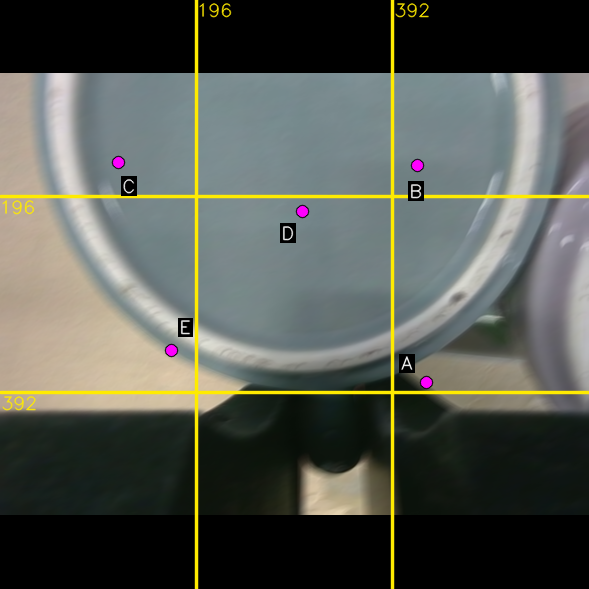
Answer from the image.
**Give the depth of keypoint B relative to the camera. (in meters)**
0.079

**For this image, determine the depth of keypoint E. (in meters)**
0.090

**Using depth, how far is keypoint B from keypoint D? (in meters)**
0.025

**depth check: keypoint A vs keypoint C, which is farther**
keypoint A

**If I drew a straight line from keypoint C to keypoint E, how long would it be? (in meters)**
0.041

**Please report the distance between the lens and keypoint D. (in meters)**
0.084

